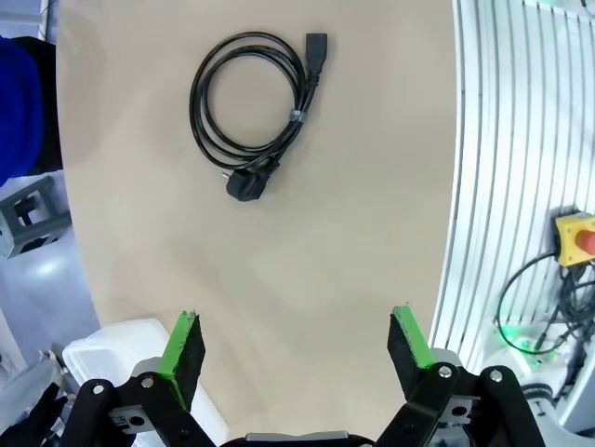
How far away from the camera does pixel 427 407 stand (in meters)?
0.078

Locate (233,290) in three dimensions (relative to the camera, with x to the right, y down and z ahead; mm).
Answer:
(-90, 86, 479)

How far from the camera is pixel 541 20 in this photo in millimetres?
368

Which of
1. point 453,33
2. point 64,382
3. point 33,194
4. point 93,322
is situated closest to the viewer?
point 453,33

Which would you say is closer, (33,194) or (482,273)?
(482,273)

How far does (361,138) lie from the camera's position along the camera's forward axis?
37.3 centimetres

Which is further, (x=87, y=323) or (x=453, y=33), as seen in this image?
(x=87, y=323)

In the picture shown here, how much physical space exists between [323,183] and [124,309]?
42.9 cm

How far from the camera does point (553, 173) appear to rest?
0.451 m

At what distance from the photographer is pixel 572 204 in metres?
0.457

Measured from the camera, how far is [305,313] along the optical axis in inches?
18.33

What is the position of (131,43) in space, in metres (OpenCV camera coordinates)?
(-0.232, -0.265, 0.386)

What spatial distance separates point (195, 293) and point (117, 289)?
169mm

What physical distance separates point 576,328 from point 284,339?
0.566m

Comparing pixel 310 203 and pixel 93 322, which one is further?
pixel 93 322

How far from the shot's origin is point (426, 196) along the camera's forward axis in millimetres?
378

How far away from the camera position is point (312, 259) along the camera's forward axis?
0.436 m

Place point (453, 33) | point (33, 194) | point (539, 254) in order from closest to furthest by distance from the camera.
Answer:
point (453, 33), point (539, 254), point (33, 194)

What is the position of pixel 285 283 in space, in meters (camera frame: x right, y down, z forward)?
(-0.013, 0.072, 0.456)

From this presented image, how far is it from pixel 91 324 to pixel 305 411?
200.1cm

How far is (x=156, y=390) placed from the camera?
0.296 feet

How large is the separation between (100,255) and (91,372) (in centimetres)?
23.5

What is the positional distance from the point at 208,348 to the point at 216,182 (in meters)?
0.283
